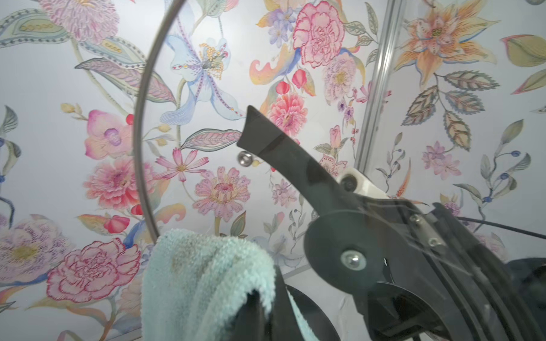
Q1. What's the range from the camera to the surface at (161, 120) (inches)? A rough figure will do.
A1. 16 in

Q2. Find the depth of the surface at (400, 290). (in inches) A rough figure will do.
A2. 5 in

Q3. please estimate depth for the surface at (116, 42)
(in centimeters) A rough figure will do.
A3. 33 cm

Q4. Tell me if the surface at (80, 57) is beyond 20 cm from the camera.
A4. Yep

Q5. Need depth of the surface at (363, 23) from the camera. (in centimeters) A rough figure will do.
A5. 58 cm

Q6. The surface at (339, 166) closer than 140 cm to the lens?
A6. Yep

